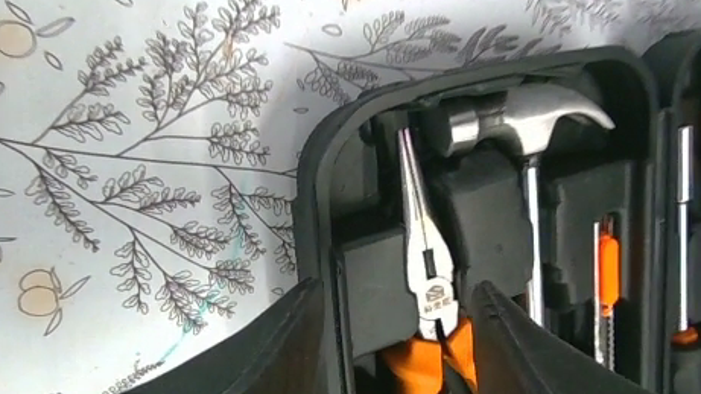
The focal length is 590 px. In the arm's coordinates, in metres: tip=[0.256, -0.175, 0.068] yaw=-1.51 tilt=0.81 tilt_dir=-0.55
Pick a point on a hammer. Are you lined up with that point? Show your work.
Hammer: pixel (519, 117)
Going straight down, the gripper lands at: (342, 257)
Gap right in the image ≈ 0.067 m
Gap up in the image ≈ 0.038 m
Image right, in the arm's axes = (cos(yaw), sin(yaw)) = (cos(-1.51), sin(-1.51)) = (0.061, -0.998)
Image up, in the arm's axes = (-sin(yaw), cos(yaw)) = (0.998, 0.061)
Move = gap right * image right + gap up * image up = 0.067 * (0.061, -0.998) + 0.038 * (0.998, 0.061) = (0.042, -0.065) m
New position = tip + move = (0.256, -0.175) + (0.042, -0.065) = (0.298, -0.240) m
Length of the move = sqrt(0.042^2 + (-0.065)^2) = 0.077 m
Lined up (within 0.02 m)? 0.077 >= 0.02, so no
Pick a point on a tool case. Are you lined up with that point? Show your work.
Tool case: pixel (613, 186)
Going straight down, the gripper lands at: (342, 257)
Gap right in the image ≈ 0.116 m
Gap up in the image ≈ 0.010 m
Image right, in the arm's axes = (cos(yaw), sin(yaw)) = (cos(-1.51), sin(-1.51)) = (0.061, -0.998)
Image up, in the arm's axes = (-sin(yaw), cos(yaw)) = (0.998, 0.061)
Move = gap right * image right + gap up * image up = 0.116 * (0.061, -0.998) + 0.010 * (0.998, 0.061) = (0.017, -0.115) m
New position = tip + move = (0.256, -0.175) + (0.017, -0.115) = (0.273, -0.290) m
Length of the move = sqrt(0.017^2 + (-0.115)^2) = 0.116 m
Lined up (within 0.02 m)? 0.116 >= 0.02, so no
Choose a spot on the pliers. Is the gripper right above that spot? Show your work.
Pliers: pixel (444, 336)
Going straight down, the gripper lands at: (342, 257)
Gap right in the image ≈ 0.041 m
Gap up in the image ≈ -0.038 m
Image right, in the arm's axes = (cos(yaw), sin(yaw)) = (cos(-1.51), sin(-1.51)) = (0.061, -0.998)
Image up, in the arm's axes = (-sin(yaw), cos(yaw)) = (0.998, 0.061)
Move = gap right * image right + gap up * image up = 0.041 * (0.061, -0.998) + (-0.038) * (0.998, 0.061) = (-0.035, -0.043) m
New position = tip + move = (0.256, -0.175) + (-0.035, -0.043) = (0.221, -0.218) m
Length of the move = sqrt((-0.035)^2 + (-0.043)^2) = 0.055 m
Lined up (within 0.02 m)? 0.055 >= 0.02, so no
